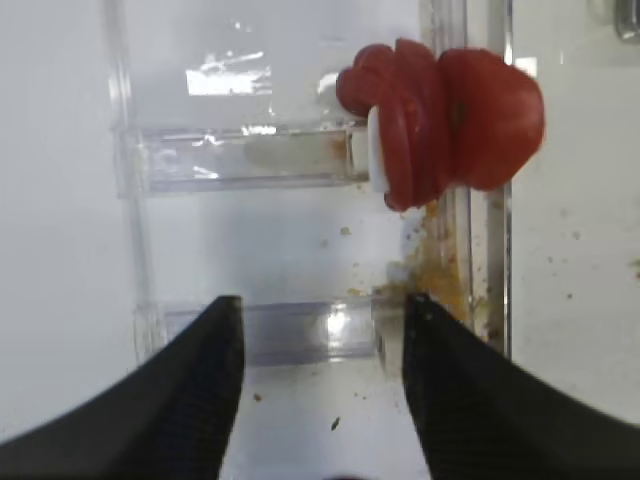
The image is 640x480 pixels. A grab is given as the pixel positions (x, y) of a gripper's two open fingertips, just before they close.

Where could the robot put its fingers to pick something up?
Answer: [[335, 181], [465, 36]]

